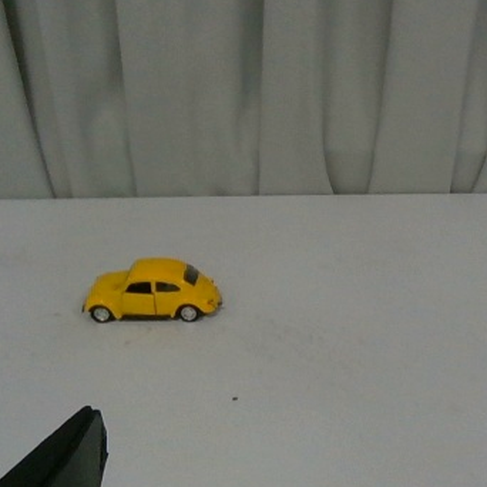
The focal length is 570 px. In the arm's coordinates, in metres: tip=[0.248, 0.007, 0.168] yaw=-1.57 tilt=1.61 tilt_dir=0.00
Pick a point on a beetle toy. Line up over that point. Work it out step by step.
Beetle toy: at (153, 292)
Spot straight below the gripper: below the image
Gap right in the image: about -0.102 m
Gap up in the image: about 0.332 m
Image right, in the arm's axes = (cos(yaw), sin(yaw)) = (cos(-1.57), sin(-1.57)) = (0.001, -1.000)
Image up, in the arm's axes = (-sin(yaw), cos(yaw)) = (1.000, 0.001)
Move = gap right * image right + gap up * image up = -0.102 * (0.001, -1.000) + 0.332 * (1.000, 0.001) = (0.332, 0.102) m
Goal = tip + move = (0.248, 0.007) + (0.332, 0.102) = (0.580, 0.109) m
Length of the move = sqrt(0.332^2 + 0.102^2) = 0.347 m
Lined up already (within 0.02 m)? 0.347 >= 0.02, so no
